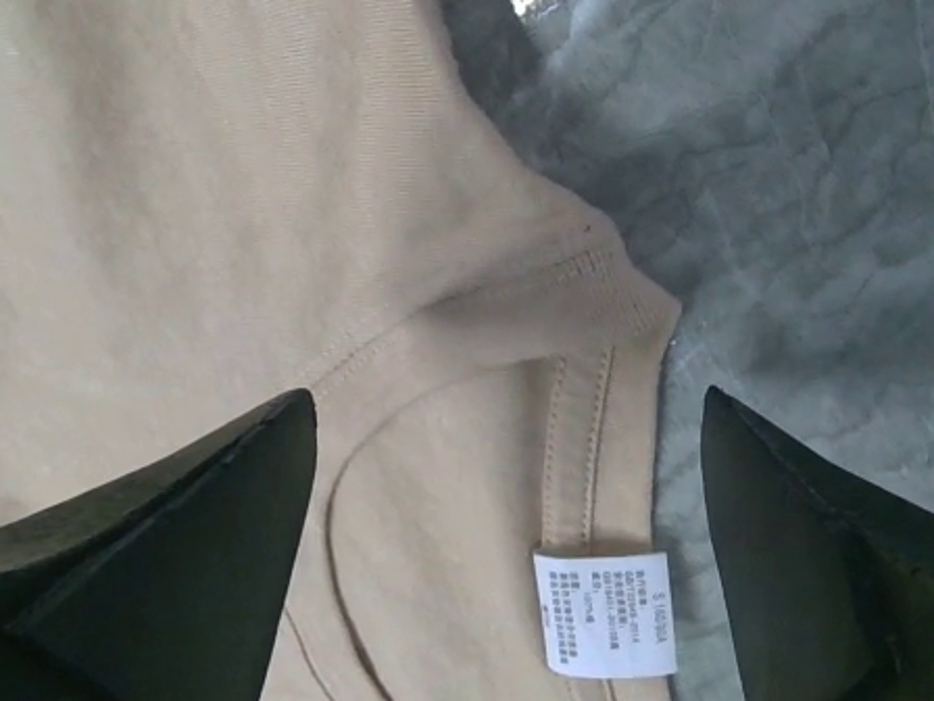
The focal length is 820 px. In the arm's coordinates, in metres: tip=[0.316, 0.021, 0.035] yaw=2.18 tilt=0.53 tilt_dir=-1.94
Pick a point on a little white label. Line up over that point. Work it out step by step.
Little white label: pixel (607, 614)
Going straight down, the gripper lands at: (539, 358)
Error right in the image ≈ 0.018 m
Error up in the image ≈ -0.062 m
Image right, in the arm's axes = (cos(yaw), sin(yaw)) = (cos(2.18), sin(2.18)) = (-0.572, 0.820)
Image up, in the arm's axes = (-sin(yaw), cos(yaw)) = (-0.820, -0.572)
Move = error right * image right + error up * image up = 0.018 * (-0.572, 0.820) + (-0.062) * (-0.820, -0.572) = (0.041, 0.050) m
New position = tip + move = (0.316, 0.021) + (0.041, 0.050) = (0.357, 0.071) m
Distance to move = sqrt(0.041^2 + 0.050^2) = 0.065 m
Lined up before moving (within 0.02 m)? 0.065 >= 0.02, so no
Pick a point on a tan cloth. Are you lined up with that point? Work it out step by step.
Tan cloth: pixel (180, 176)
Going straight down, the gripper lands at: (539, 358)
Error right in the image ≈ -0.081 m
Error up in the image ≈ 0.031 m
Image right, in the arm's axes = (cos(yaw), sin(yaw)) = (cos(2.18), sin(2.18)) = (-0.572, 0.820)
Image up, in the arm's axes = (-sin(yaw), cos(yaw)) = (-0.820, -0.572)
Move = error right * image right + error up * image up = -0.081 * (-0.572, 0.820) + 0.031 * (-0.820, -0.572) = (0.021, -0.084) m
New position = tip + move = (0.316, 0.021) + (0.021, -0.084) = (0.337, -0.063) m
Distance to move = sqrt(0.021^2 + (-0.084)^2) = 0.087 m
Lined up (within 0.02 m)? 0.087 >= 0.02, so no
